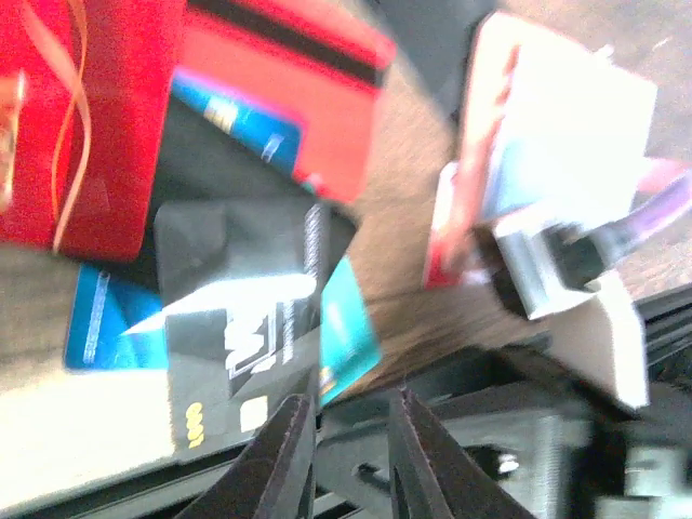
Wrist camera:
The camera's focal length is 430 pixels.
(1) Between the card holder at pixel (473,142) and the blue card at pixel (103,318), which is nearer the lens?
Solution: The blue card
(2) How far away from the viewer does the teal card at pixel (346,325) sit? A rough figure will do.
Solution: 16 centimetres
(3) From where the camera stands, is pixel (424,292) or pixel (421,81) closer?
Solution: Pixel (421,81)
(4) Taking pixel (480,119) as the closer one, how much farther is pixel (537,199)? A rough figure will do.
Solution: 4 centimetres
